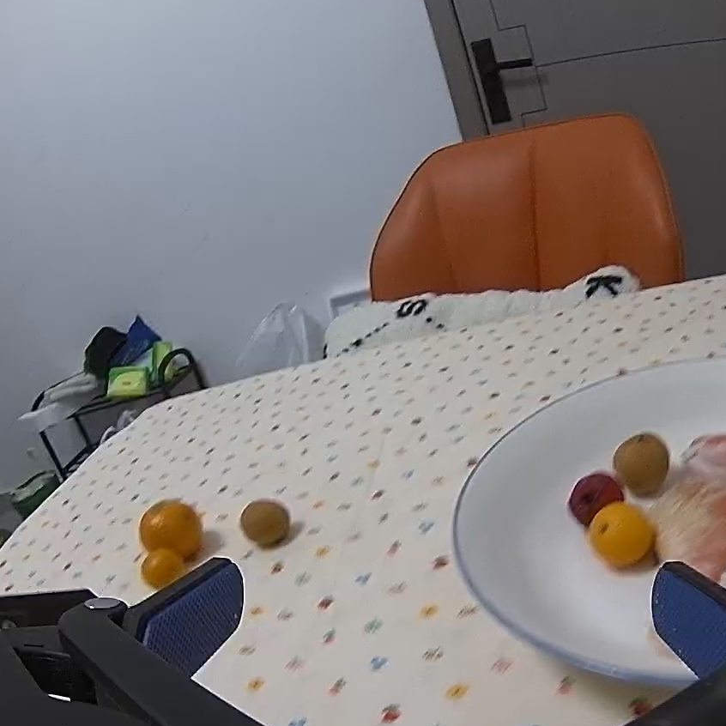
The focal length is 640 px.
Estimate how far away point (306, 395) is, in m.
0.54
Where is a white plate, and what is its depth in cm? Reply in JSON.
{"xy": [528, 563], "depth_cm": 25.0}
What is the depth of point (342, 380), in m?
0.55
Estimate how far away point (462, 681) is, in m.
0.22
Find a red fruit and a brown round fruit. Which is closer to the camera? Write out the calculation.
Red fruit: at (599, 489), depth: about 26.2 cm
Brown round fruit: at (265, 520), depth: about 33.4 cm
Comparison: 26.2 < 33.4
Answer: red fruit
